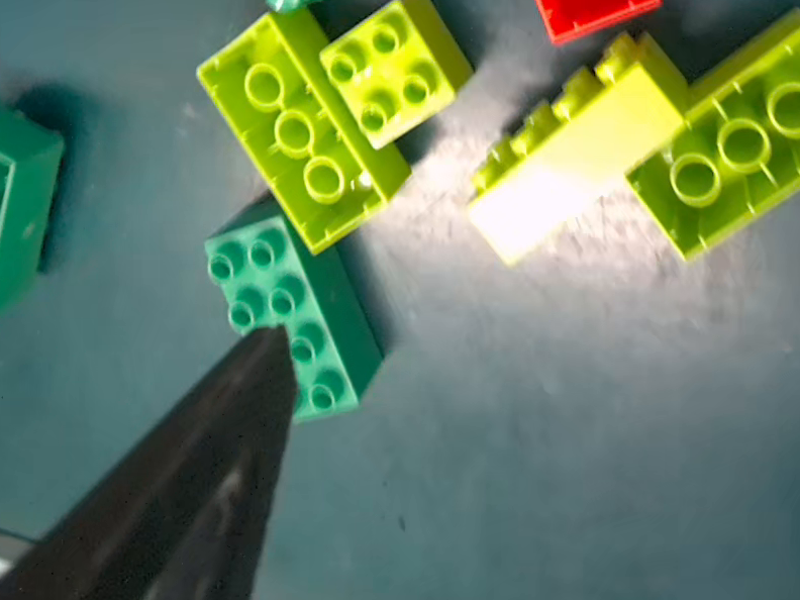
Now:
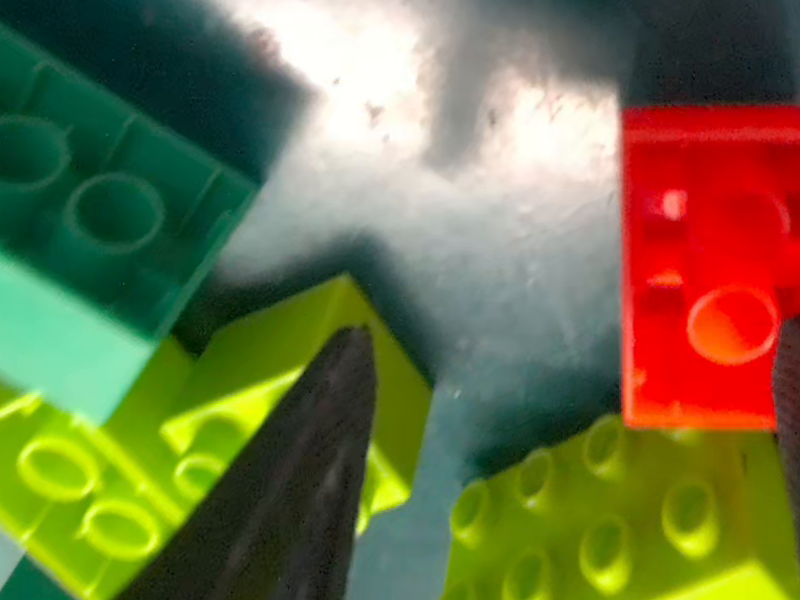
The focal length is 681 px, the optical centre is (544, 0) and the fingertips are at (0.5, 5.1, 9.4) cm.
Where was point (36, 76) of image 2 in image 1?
out of view
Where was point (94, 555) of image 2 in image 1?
[279, 155]
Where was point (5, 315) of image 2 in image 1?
out of view
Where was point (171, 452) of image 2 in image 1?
[324, 70]
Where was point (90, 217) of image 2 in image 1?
out of view
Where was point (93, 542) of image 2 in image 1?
[279, 145]
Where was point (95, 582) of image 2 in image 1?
[276, 178]
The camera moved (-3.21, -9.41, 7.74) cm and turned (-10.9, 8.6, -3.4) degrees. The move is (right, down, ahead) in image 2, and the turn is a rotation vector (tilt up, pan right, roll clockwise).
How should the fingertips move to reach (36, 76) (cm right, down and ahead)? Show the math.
Same point in image 1: out of view, so can't triangulate
Depth ≈ 9.9 cm
Right of the camera = (x − centre x) × depth ÷ focal length = (36 − 544) × 9.9 ÷ 681 = -7.4 cm
Down from the camera = (y − centre y) × depth ÷ focal length = (76 − 0) × 9.9 ÷ 681 = 1.1 cm
From the fingertips = (right, down, depth) − fingertips = (-7.4, 1.1, 9.9) − (0.5, 5.1, 9.4) = (-7.9, -4.0, 0.5) cm
Between the fingers? no
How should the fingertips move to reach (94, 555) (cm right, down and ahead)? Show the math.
Same point in image 1: (279, 155)
Lens distortion: small
Without the rotation = (279, 155) rotated by (10.9, -8.6, 3.4) degrees = (155, 9)
Parallax in y = 9 − 555 = -546 px
Pixels from centre = 9 − 0 = 9 px
Depth = (focal length × move down − pixels from centre × move ahead) ÷ parallax = (681 × (-9.41) − 9 × 7.74) ÷ (-546) = (-6408.21 − 69.66) ÷ (-546) = -6477.87 ÷ (-546) = 11.9 cm
Right of the camera ≈ -7.9 cm
Down from the camera ≈ 9.1 cm
From the fingertips = (right, down, depth) − fingertips = (-7.9, 9.1, 11.9) − (0.5, 5.1, 9.4) = (-8.4, 4.0, 2.5) cm
Between the fingers? no
